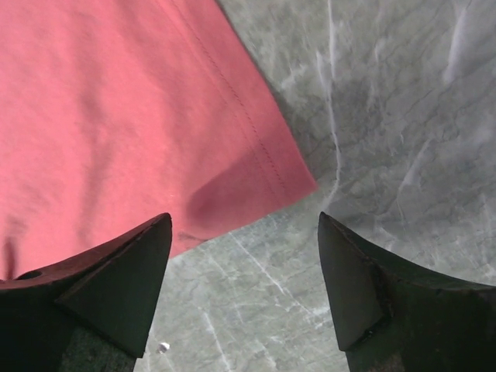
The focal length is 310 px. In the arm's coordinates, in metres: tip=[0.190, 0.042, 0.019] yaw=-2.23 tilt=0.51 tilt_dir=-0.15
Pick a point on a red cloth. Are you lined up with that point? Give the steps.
Red cloth: pixel (140, 114)
Going straight down, the gripper lands at: (250, 210)
Gap right in the picture ≈ -0.056 m
Gap up in the picture ≈ 0.048 m
Picture right, in the arm's axes = (cos(yaw), sin(yaw)) = (cos(-2.23), sin(-2.23)) = (-0.612, -0.790)
Picture up, in the arm's axes = (-sin(yaw), cos(yaw)) = (0.790, -0.612)
Move = gap right * picture right + gap up * picture up = -0.056 * (-0.612, -0.790) + 0.048 * (0.790, -0.612) = (0.072, 0.015) m
New position = tip + move = (0.190, 0.042) + (0.072, 0.015) = (0.262, 0.057) m
Length of the move = sqrt(0.072^2 + 0.015^2) = 0.074 m
Lined up (within 0.02 m)? 0.074 >= 0.02, so no
